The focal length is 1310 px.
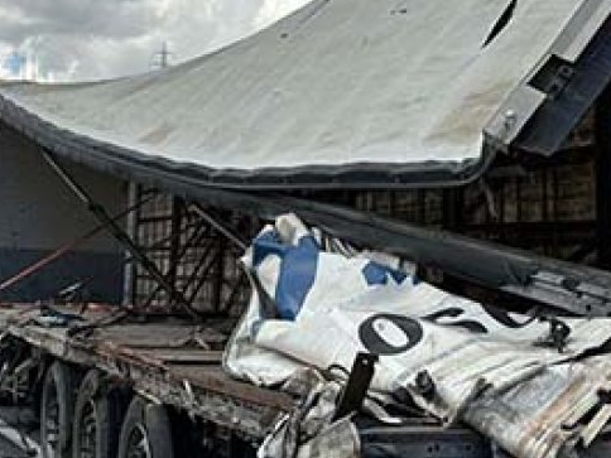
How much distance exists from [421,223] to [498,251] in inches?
125

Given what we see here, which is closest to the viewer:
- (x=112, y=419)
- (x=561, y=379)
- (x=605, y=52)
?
(x=561, y=379)

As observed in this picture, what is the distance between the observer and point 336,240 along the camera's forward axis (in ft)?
20.5

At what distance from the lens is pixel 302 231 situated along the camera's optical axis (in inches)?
248

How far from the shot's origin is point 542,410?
4285 mm

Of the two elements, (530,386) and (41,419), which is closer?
(530,386)

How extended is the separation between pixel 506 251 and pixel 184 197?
2.94m

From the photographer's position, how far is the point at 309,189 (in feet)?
22.6

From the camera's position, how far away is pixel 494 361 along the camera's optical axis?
460cm

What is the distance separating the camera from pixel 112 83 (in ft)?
43.0

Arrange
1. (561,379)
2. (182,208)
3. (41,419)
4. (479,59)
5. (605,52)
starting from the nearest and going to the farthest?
(561,379) → (605,52) → (479,59) → (41,419) → (182,208)

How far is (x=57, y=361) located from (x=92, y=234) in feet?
13.4

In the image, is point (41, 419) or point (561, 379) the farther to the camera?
point (41, 419)

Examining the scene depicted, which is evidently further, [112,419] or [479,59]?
[112,419]

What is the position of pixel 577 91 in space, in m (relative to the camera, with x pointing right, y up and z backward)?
(1.05, 0.53, -5.11)

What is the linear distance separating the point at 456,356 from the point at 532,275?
66cm

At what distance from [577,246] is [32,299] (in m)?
7.80

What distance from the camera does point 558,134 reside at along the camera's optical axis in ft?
16.6

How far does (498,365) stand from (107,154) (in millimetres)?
5085

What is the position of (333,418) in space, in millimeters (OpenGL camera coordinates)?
(94, -629, -4355)

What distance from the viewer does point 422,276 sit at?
6.06 m

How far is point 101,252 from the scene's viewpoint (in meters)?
13.8

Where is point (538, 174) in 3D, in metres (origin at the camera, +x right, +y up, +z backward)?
(1.33, 0.31, -7.53)
